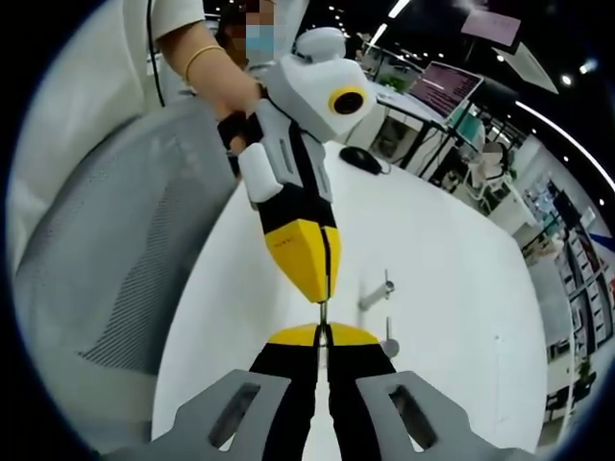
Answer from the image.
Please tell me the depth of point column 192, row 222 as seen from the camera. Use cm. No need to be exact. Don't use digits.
twenty-four centimetres
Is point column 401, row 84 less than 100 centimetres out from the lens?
no
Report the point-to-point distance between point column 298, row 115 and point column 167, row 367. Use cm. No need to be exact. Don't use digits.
twenty-six centimetres
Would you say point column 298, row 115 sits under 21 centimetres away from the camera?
yes
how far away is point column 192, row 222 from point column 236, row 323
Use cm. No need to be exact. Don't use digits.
fifteen centimetres
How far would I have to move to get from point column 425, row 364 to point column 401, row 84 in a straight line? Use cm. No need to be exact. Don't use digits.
three hundred forty-two centimetres
